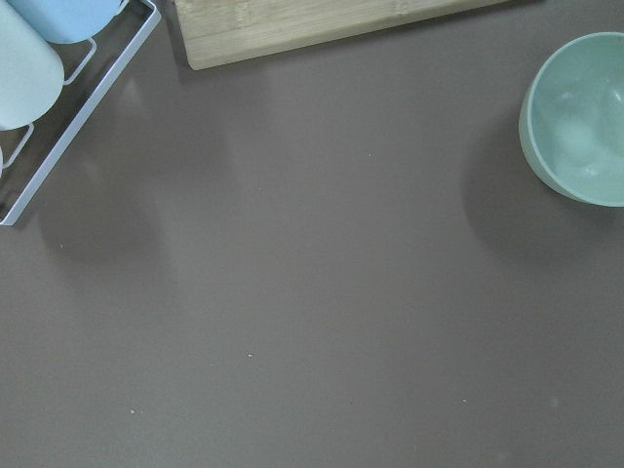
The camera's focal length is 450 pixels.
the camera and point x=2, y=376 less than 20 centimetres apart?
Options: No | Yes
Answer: No
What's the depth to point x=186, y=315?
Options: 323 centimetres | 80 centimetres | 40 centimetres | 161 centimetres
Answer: 40 centimetres
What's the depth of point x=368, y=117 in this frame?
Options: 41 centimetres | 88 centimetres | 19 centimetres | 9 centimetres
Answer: 41 centimetres
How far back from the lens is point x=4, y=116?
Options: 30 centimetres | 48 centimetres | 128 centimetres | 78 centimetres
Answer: 30 centimetres
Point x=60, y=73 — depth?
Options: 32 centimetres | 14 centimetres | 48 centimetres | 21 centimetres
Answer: 32 centimetres
